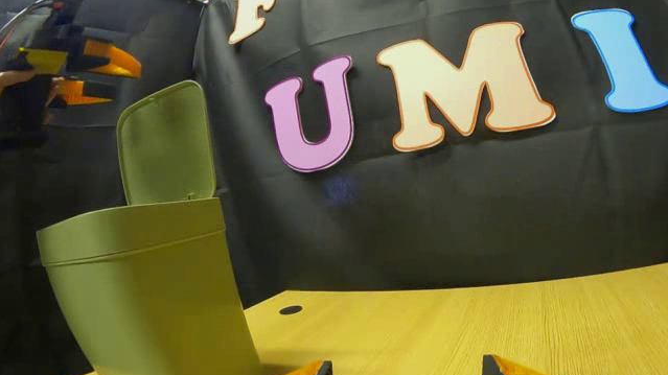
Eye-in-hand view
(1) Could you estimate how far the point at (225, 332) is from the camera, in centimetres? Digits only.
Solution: 34.4
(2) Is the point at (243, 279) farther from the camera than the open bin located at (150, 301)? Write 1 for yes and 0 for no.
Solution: 1
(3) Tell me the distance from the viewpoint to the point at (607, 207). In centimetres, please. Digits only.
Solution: 52.2
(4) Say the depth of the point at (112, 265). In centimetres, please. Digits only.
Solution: 24.0
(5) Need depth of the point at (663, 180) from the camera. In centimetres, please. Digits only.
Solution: 45.0
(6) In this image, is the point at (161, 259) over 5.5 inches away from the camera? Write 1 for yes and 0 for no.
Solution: 1
